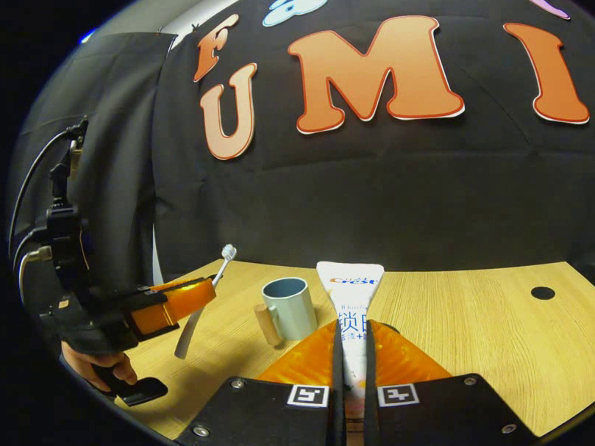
the spot at pixel <233, 267> distance to camera = 71.1 cm
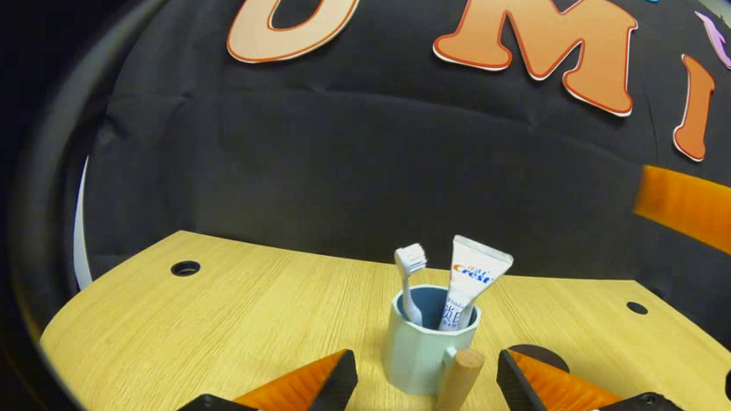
the cup at <418, 349> distance to camera = 19.8 cm
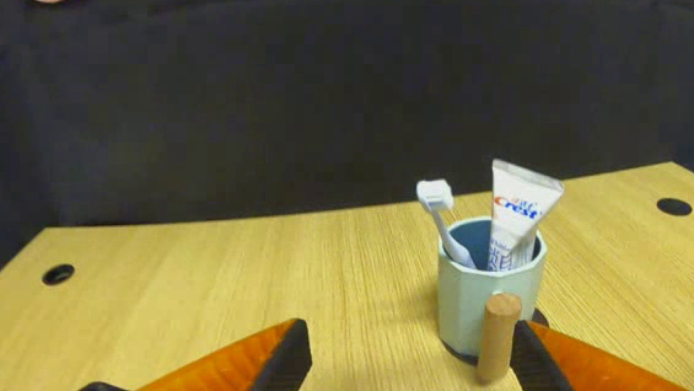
the table at <206, 287> distance to camera = 40.0 cm
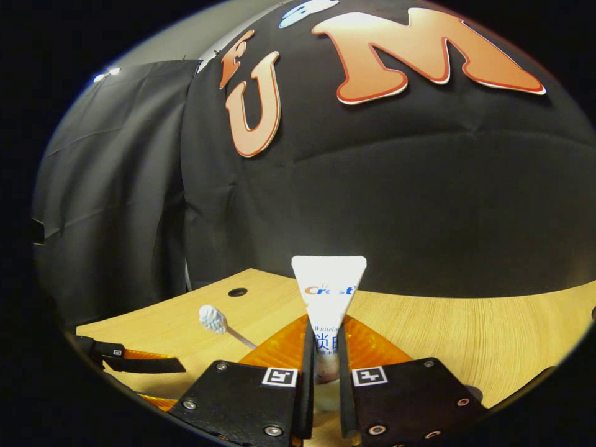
the spot at pixel <300, 307> distance to camera = 34.0 cm
